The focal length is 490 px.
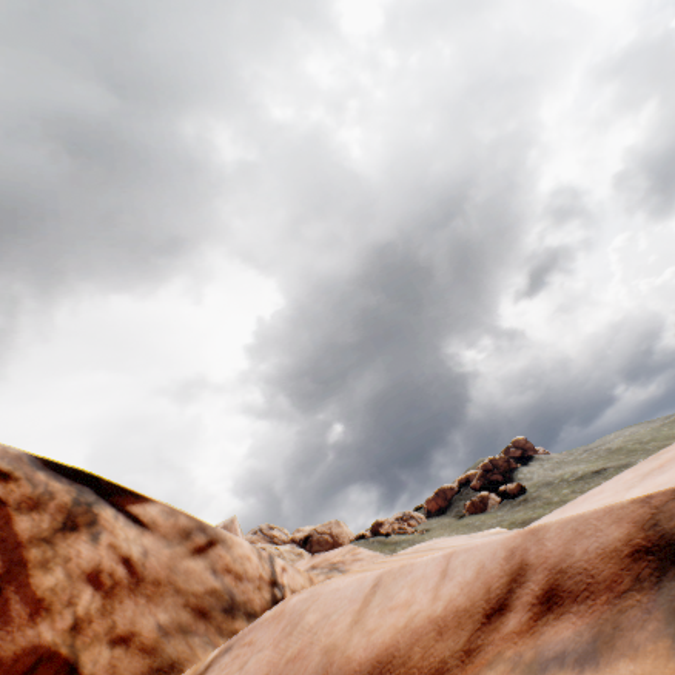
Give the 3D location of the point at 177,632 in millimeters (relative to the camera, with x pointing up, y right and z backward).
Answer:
(-3758, -1961, -6714)

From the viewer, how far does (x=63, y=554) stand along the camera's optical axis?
6.55 meters

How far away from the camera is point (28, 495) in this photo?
22.3ft

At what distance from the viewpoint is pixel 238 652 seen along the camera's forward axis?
5146 mm

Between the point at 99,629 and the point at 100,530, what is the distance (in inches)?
52.5

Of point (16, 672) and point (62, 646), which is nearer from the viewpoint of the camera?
point (16, 672)

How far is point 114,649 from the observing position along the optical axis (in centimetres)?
603

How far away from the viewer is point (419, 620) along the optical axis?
338cm

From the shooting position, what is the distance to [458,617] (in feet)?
10.2

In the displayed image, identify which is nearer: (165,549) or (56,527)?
(56,527)

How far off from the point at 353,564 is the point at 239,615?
63.6ft

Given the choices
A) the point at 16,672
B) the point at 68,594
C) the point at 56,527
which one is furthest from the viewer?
the point at 56,527

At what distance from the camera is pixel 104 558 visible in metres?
6.83

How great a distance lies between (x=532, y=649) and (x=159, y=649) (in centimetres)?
541

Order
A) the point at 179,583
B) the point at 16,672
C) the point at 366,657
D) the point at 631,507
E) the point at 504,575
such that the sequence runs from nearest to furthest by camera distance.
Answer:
the point at 631,507, the point at 504,575, the point at 366,657, the point at 16,672, the point at 179,583

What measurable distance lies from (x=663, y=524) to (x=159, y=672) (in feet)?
19.6

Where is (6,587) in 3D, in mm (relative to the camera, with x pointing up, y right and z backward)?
(-2678, -3474, -5867)

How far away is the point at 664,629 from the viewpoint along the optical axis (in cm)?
202

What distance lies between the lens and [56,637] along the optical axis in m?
5.77

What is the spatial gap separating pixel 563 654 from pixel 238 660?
374 cm

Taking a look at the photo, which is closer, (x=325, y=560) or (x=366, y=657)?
(x=366, y=657)

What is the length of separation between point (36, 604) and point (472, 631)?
16.9 feet

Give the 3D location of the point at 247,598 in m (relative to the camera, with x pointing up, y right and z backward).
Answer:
(-4.08, -1.33, -8.07)
